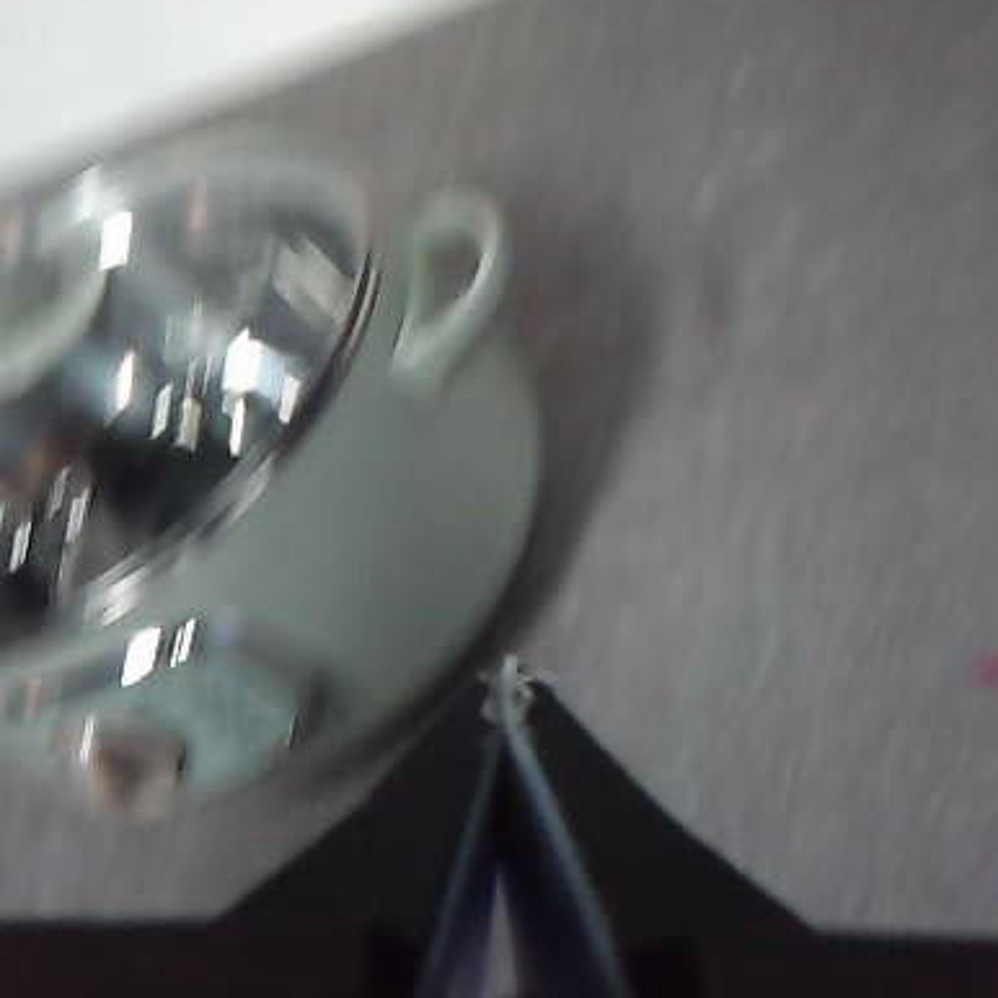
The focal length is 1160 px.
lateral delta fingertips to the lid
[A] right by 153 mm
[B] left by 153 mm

B

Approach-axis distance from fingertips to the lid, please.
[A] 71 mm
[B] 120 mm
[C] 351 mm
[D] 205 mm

C

